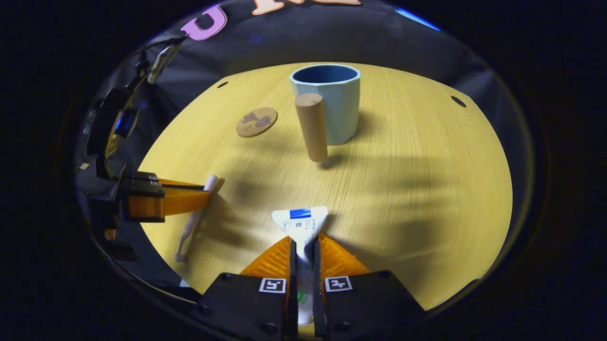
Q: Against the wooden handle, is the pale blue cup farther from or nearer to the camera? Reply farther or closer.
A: Farther.
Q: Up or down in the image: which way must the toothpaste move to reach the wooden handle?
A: Up.
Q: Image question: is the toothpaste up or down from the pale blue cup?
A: Down.
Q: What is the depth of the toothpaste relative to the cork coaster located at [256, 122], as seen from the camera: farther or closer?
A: Closer.
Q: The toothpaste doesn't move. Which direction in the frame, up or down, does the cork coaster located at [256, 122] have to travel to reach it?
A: Down.
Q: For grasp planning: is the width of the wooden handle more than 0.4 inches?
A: Yes.
